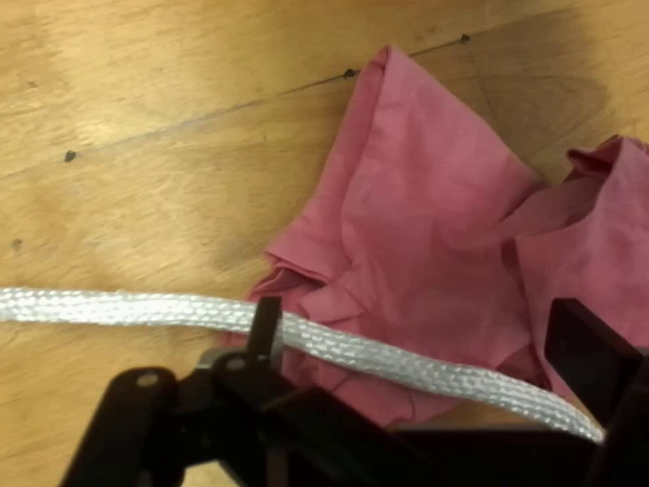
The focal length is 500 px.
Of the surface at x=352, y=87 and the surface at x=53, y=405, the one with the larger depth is the surface at x=352, y=87.
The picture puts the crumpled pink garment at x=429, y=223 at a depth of 219 mm.
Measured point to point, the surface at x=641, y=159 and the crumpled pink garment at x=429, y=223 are 84 mm apart.
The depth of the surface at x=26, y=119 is 238 mm.
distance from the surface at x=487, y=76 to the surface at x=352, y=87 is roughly 76 mm
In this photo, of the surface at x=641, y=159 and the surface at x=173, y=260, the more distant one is the surface at x=173, y=260.
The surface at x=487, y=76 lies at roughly 272 mm from the camera.
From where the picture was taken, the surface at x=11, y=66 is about 240 mm away.
